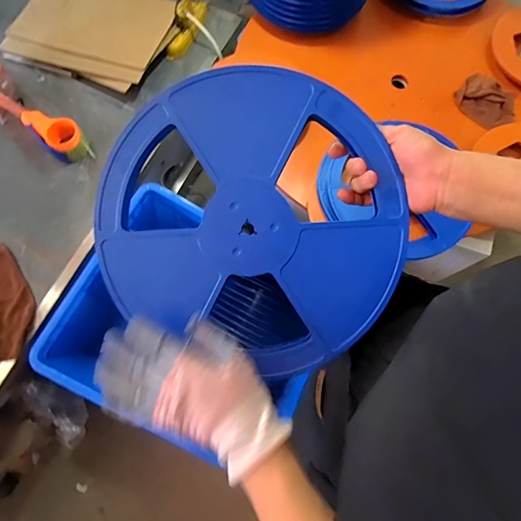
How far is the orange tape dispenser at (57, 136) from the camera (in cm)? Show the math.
Endpoints: (22, 112), (94, 157)
Real span ≈ 21.5 cm
Span in the image = sqrt((94 - 22)^2 + (157 - 112)^2) = 85 px
Focal length ≈ 380 px
Distance from the camera = focal length * real span / span in the image = 380 * 21.5 / 85 = 96.1 cm
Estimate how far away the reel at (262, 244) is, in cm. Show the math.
Endpoints: (93, 224), (409, 224)
Real span ≈ 33.3 cm
Span in the image = 409 - 93 = 316 px
Distance from the camera = focal length * real span / span in the image = 380 * 33.3 / 316 = 40.0 cm
